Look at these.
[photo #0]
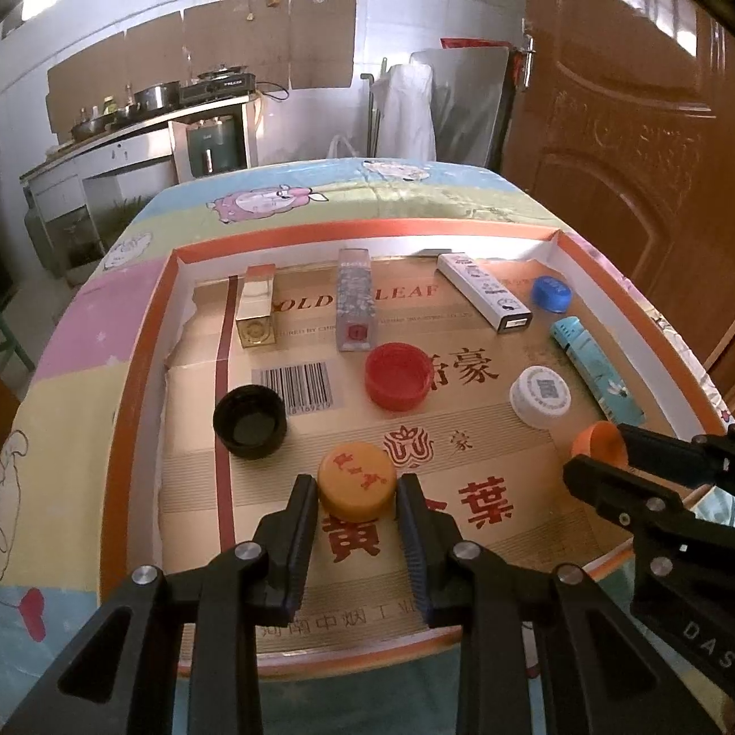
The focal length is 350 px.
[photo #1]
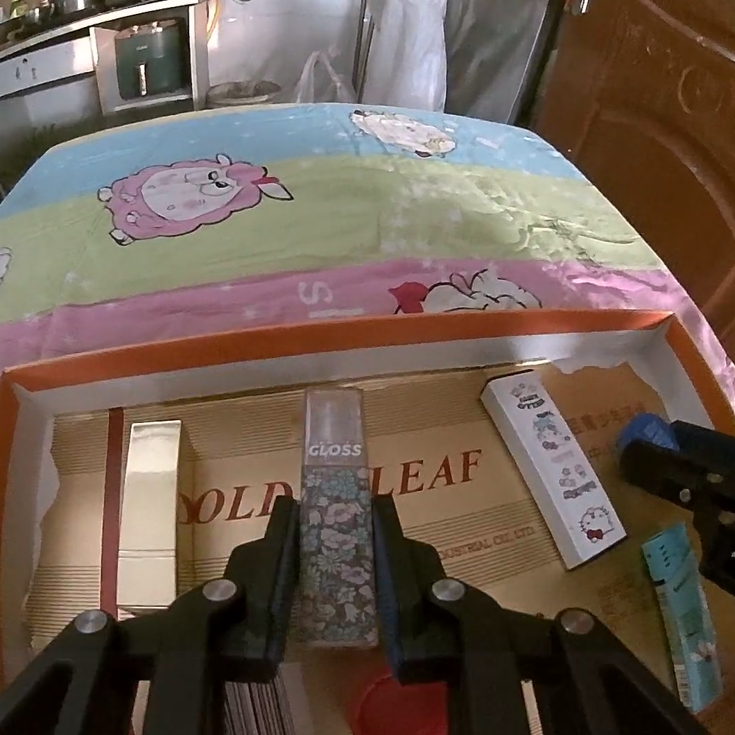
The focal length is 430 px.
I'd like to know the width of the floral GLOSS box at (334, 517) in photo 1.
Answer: I'd put it at 1.9 cm.
